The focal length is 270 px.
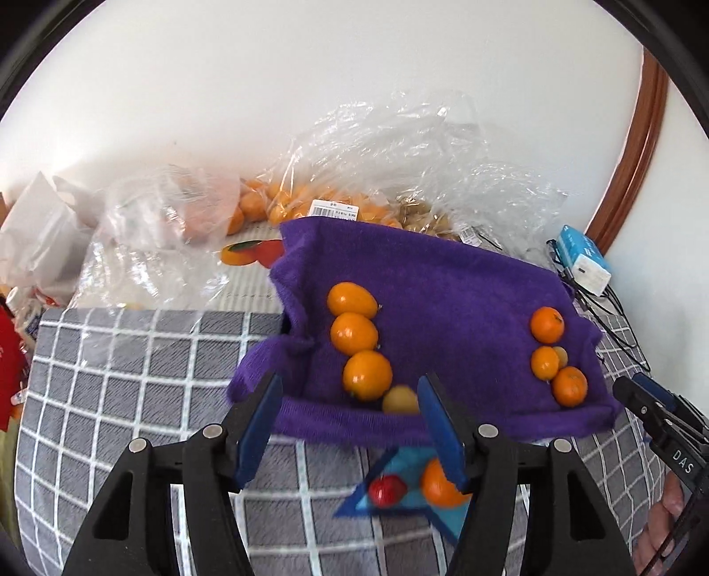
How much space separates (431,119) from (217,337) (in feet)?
0.981

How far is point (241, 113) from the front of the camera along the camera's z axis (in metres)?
0.276

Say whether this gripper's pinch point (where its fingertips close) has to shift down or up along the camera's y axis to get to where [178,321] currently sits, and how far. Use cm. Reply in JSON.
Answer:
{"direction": "up", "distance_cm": 2.3}

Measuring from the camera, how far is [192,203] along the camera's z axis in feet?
0.759

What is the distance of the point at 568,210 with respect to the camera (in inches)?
16.65

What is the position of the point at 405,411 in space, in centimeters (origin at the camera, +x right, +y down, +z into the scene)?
(3.5, 6.6, 16.1)

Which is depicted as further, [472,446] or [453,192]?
[453,192]

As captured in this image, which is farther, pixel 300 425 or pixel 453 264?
pixel 453 264

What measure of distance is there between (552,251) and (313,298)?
18.06 inches

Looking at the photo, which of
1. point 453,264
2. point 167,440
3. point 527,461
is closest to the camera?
point 527,461

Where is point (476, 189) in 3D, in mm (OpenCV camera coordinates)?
(176, -164, 327)

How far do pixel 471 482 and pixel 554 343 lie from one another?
28.3cm

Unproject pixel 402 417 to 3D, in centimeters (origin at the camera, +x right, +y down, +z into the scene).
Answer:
(3.1, 6.5, 15.0)

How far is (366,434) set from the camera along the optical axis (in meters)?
0.153

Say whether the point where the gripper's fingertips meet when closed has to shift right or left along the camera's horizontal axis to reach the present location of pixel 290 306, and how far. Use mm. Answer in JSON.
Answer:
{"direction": "left", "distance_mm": 42}

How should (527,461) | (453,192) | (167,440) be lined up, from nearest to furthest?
(527,461) → (167,440) → (453,192)

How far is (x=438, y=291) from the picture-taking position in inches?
10.79

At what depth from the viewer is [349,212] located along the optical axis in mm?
296

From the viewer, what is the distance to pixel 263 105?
0.900 ft

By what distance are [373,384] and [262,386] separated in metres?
0.091

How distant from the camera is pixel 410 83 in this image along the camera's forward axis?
0.268 metres

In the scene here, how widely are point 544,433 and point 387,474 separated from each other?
5.41 inches

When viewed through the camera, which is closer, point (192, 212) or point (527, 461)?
point (527, 461)

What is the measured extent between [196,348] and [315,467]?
12.6cm

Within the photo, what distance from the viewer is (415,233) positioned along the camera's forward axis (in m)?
0.284

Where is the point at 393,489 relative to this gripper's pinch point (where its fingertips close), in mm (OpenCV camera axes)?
(26, 74, 4)

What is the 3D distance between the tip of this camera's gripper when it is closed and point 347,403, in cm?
6.1
